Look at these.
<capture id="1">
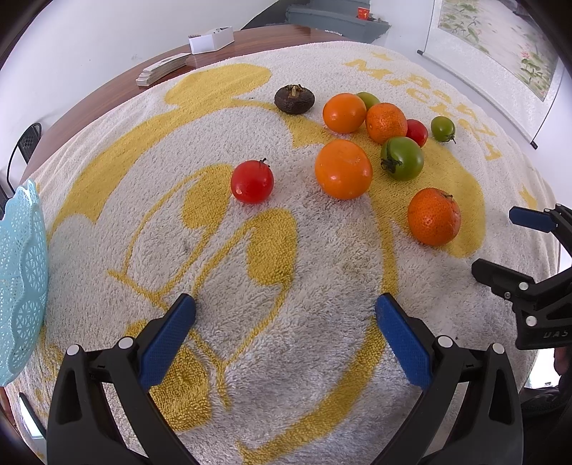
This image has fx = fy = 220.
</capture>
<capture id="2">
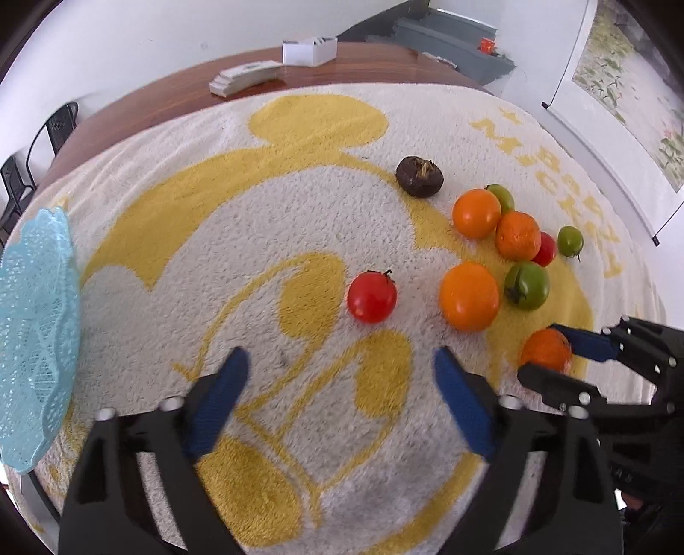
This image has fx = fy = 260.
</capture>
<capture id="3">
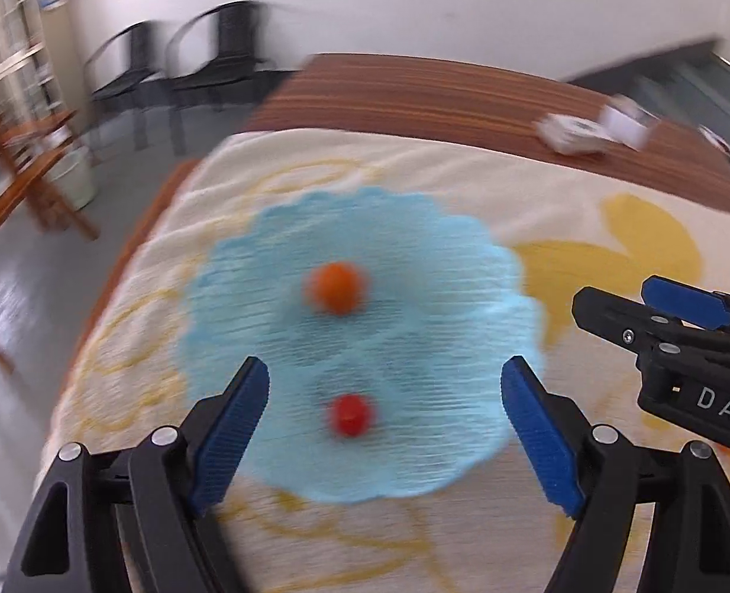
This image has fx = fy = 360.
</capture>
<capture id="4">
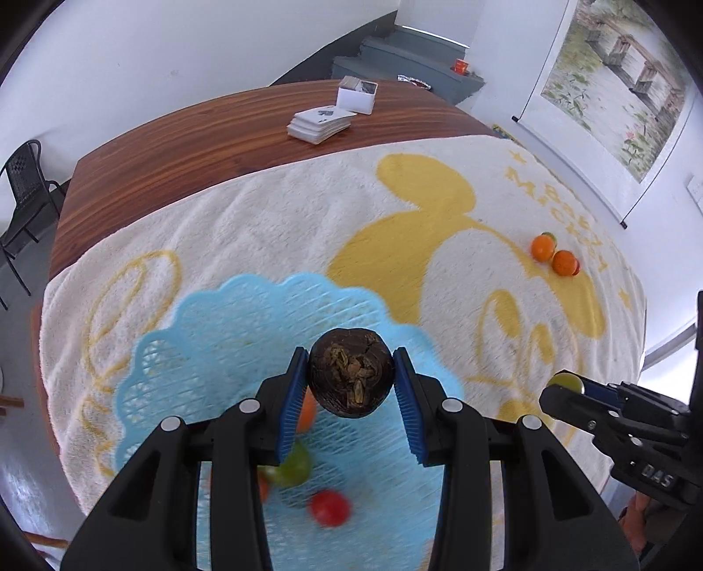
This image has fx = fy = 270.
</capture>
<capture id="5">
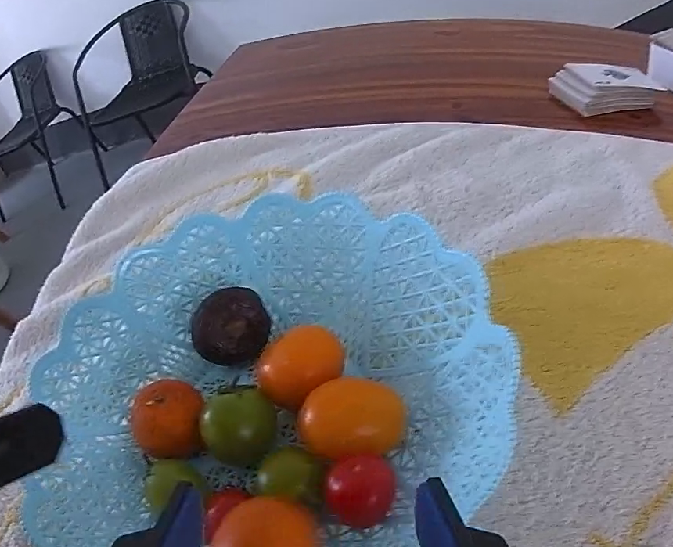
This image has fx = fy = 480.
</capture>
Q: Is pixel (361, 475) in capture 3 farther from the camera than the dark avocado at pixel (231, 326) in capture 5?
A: no
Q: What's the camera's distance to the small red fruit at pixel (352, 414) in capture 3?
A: 19.8 cm
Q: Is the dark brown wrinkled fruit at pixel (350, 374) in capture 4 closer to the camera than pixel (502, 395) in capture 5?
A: yes
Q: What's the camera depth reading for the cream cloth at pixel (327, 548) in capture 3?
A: 17.3 cm
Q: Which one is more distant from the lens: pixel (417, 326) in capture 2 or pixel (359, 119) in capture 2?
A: pixel (359, 119) in capture 2
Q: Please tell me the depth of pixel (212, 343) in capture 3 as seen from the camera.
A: 22.2 cm
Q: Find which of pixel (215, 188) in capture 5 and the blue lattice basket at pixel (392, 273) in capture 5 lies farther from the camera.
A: pixel (215, 188) in capture 5
